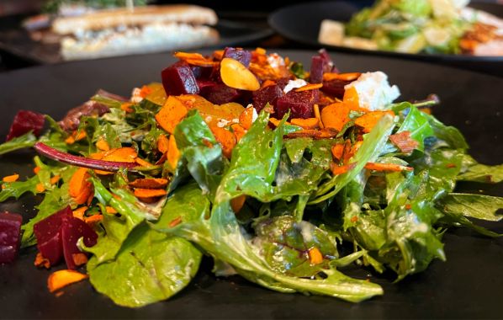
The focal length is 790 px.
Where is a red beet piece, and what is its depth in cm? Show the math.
Location: (51, 235)
Edges: (50, 264), (55, 212)
Span in pixels = sqrt((55 - 50)^2 + (264 - 212)^2) = 52 px
Actual span ≈ 1.6 cm
Distance from the camera = focal length * actual span / span in pixels = 790 * 1.6 / 52 = 24.3 cm
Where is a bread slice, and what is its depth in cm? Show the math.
Location: (135, 18)
Edges: (52, 24), (214, 11)
Span in pixels = sqrt((214 - 52)^2 + (24 - 11)^2) = 163 px
Actual span ≈ 13.8 cm
Distance from the camera = focal length * actual span / span in pixels = 790 * 13.8 / 163 = 66.9 cm
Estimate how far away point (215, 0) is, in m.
0.926
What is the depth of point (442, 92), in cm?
36.2
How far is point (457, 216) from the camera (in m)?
0.254
